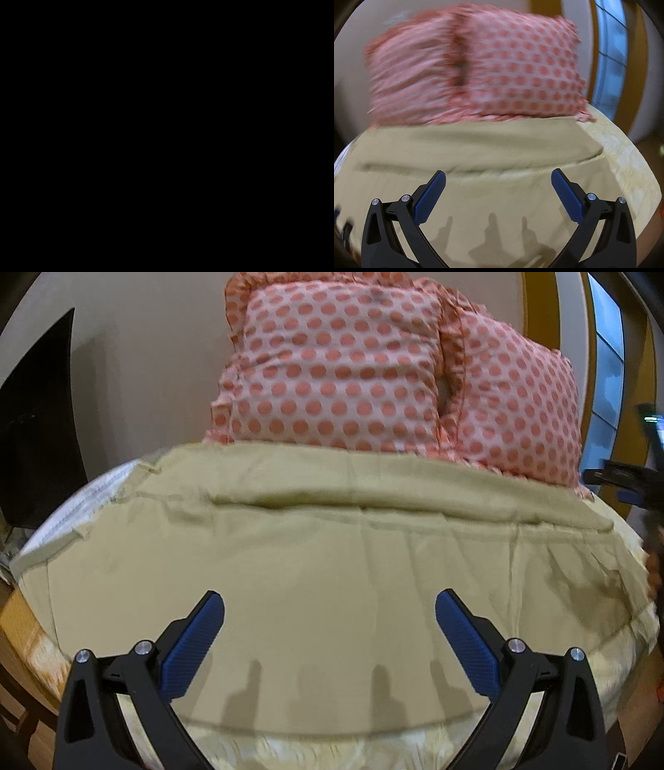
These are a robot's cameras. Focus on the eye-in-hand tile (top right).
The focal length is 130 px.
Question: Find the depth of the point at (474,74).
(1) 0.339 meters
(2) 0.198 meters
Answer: (1) 0.339 meters

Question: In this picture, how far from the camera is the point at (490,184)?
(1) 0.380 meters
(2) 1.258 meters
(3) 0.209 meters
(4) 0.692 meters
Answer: (3) 0.209 meters

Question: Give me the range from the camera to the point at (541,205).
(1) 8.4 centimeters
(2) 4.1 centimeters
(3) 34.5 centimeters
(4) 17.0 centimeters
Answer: (4) 17.0 centimeters

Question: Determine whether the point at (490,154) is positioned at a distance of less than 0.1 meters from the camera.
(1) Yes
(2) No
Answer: (2) No

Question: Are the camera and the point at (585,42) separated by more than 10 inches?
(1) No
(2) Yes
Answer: (2) Yes

